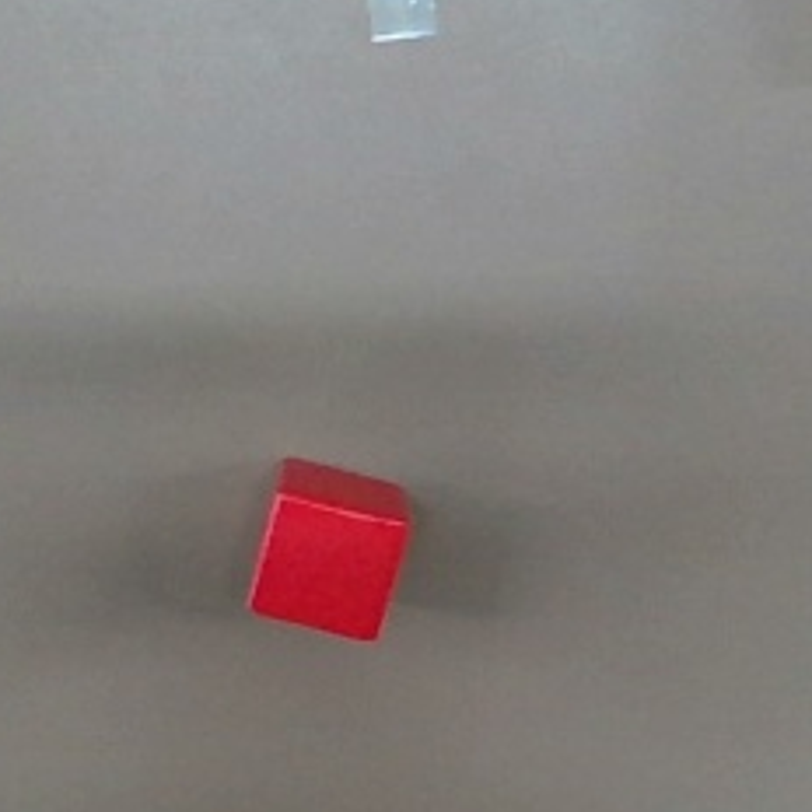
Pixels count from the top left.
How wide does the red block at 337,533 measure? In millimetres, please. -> My estimate is 48 millimeters.
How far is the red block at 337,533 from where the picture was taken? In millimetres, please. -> It's about 491 millimeters away.
